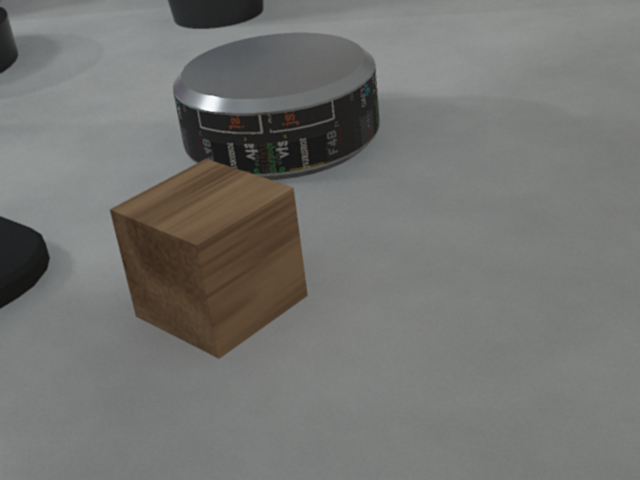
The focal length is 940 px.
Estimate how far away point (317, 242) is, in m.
0.331
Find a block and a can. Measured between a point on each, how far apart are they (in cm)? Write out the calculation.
Block: pixel (211, 254), depth: about 26.4 cm
Can: pixel (279, 104), depth: about 35.8 cm
Difference across the image: about 5.8 cm
Depth difference = 35.8 - 26.4 = 9.4 cm
Distance = sqrt(difference across the image^2 + depth difference^2) = sqrt(5.8^2 + 9.4^2) = 11.0 cm
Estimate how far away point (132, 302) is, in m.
0.300
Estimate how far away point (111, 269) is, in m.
0.330
